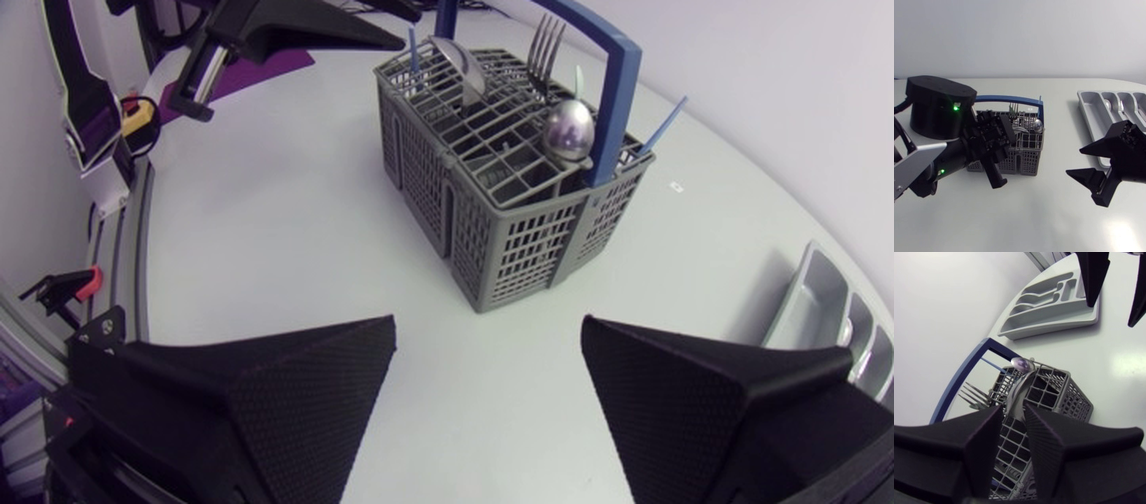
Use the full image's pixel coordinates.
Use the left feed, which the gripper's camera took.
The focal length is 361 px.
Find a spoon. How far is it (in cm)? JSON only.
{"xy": [570, 123], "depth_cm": 18.5}
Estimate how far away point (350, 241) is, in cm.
31.5
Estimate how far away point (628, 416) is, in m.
0.075
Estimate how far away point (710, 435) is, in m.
0.046
